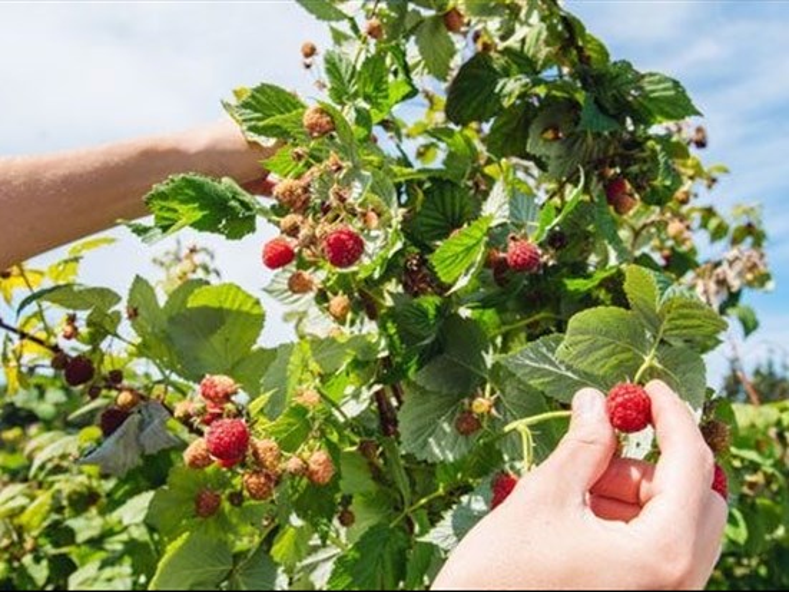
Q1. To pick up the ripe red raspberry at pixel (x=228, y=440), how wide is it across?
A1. 20 millimeters

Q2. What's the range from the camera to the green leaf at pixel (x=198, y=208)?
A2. 831 millimeters

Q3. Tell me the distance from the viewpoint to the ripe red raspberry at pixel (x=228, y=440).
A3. 760 millimeters

